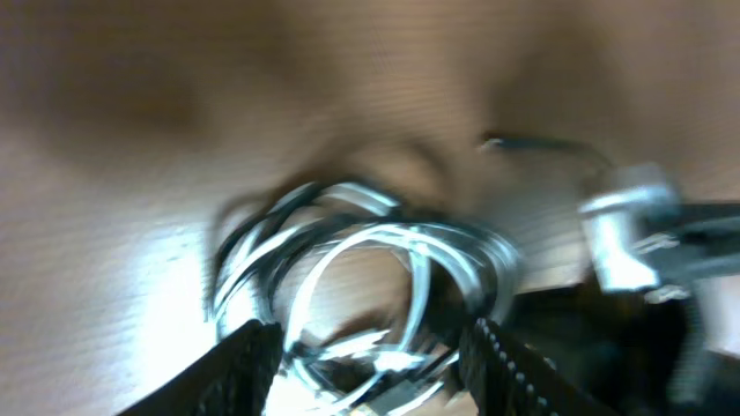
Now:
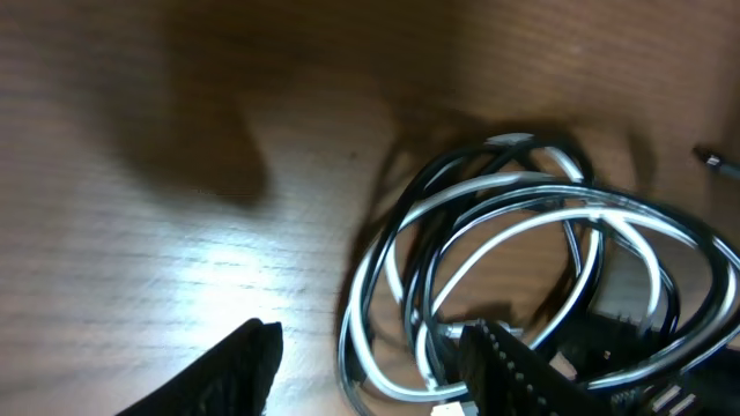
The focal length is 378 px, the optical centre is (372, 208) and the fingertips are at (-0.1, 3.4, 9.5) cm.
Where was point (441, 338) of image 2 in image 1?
[316, 361]
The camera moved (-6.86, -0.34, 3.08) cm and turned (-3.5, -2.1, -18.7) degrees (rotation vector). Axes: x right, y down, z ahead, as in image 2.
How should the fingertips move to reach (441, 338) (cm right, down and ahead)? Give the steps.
Same point in image 1: (316, 361)
Lens distortion: small
Without the rotation = (316, 361) rotated by (3.5, 2.1, 18.7) degrees = (290, 311)
Parallax in x = 290 - 441 = -151 px
Pixels from centre = 290 - 372 = -82 px
Depth = (focal length × move right - pixels from centre × move ahead) / parallax = (378 × (-6.86) - (-82) × 3.08) / (-151) = (-2593.08 - (-252.56)) / (-151) = -2340.52 / (-151) = 15.5 cm
Right of the camera = (x - centre x) × depth / focal length = (441 - 372) × 15.5 / 378 = 2.8 cm
Down from the camera = (y - centre y) × depth / focal length = (338 - 208) × 15.5 / 378 = 5.3 cm
Offset = (right, down, depth) - fingertips = (2.8, 5.3, 15.5) - (-0.1, 3.4, 9.5) = (2.9, 1.9, 6.0) cm
Is that point where the fingertips would close? no
